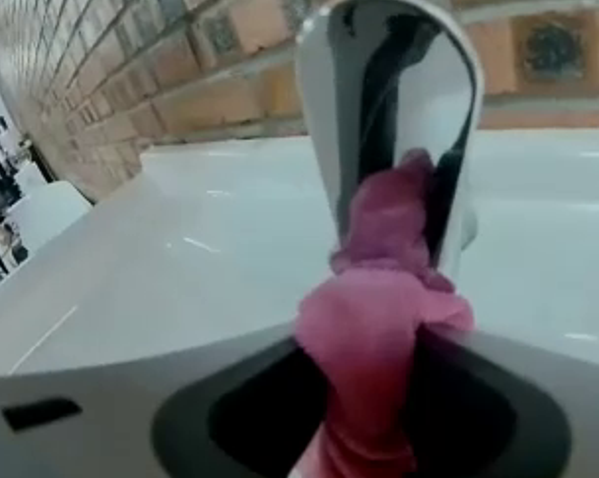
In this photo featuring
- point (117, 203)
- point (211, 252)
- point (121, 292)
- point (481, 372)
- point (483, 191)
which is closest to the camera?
point (481, 372)

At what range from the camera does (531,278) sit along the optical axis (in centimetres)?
12.1

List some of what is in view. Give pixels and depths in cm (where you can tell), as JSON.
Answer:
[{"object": "pink cloth", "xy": [363, 349], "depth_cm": 9.3}, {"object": "faucet", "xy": [387, 93]}]

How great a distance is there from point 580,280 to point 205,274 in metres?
0.261

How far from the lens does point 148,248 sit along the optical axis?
333 mm

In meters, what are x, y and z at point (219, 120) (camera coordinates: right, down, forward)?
(-0.097, -0.133, 0.330)

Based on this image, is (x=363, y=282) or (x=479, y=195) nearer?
(x=363, y=282)

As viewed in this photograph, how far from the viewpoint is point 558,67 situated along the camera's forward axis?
10.4 cm

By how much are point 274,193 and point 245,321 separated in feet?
0.361

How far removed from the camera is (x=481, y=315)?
13.1cm

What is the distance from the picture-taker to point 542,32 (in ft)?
0.318

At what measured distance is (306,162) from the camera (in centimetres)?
25.1

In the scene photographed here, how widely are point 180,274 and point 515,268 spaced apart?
26.3 centimetres

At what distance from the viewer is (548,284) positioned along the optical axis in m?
0.115

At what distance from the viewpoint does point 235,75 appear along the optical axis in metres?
0.262

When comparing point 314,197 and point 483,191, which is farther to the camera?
point 314,197

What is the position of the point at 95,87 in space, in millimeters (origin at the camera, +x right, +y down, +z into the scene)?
(-443, -287, 531)

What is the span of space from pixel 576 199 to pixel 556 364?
11.9 centimetres
